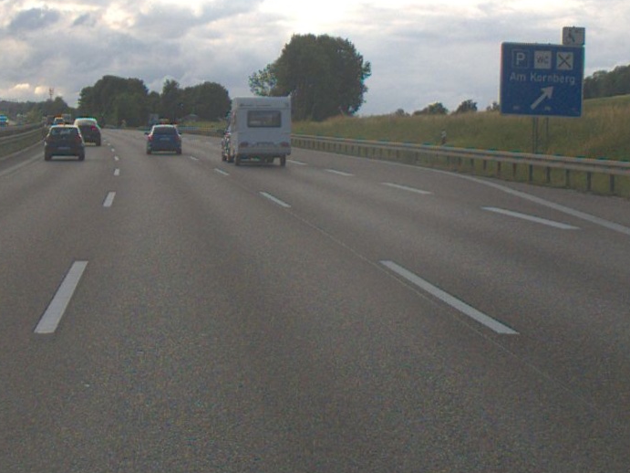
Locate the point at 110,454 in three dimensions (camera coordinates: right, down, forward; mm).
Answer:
(-970, 983, 7037)

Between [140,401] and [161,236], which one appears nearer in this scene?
[140,401]

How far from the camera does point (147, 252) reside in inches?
706

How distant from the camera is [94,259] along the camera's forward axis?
17186mm

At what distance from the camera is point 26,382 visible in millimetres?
8892

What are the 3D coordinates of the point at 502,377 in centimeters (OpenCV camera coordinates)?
(116, 83, 931)

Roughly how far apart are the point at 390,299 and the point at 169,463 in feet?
22.1

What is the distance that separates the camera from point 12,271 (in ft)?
51.8

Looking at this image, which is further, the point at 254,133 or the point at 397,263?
the point at 254,133

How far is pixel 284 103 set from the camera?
54069mm

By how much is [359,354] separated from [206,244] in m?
9.42

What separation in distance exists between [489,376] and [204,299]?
4.44 m

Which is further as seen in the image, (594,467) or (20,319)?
(20,319)

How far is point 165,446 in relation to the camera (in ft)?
23.5

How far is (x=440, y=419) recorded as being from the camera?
26.1 feet

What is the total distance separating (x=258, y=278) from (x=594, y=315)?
397 centimetres

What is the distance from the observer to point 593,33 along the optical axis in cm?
5388

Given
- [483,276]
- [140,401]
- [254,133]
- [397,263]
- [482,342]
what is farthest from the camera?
[254,133]

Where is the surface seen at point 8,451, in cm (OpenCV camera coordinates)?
(-147, 98, 706)

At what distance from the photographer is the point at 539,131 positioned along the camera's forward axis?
64.7 meters

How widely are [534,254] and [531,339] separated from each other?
7.23 metres

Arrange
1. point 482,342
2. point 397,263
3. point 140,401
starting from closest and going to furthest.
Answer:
point 140,401 < point 482,342 < point 397,263

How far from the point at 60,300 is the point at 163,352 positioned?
3.19 metres
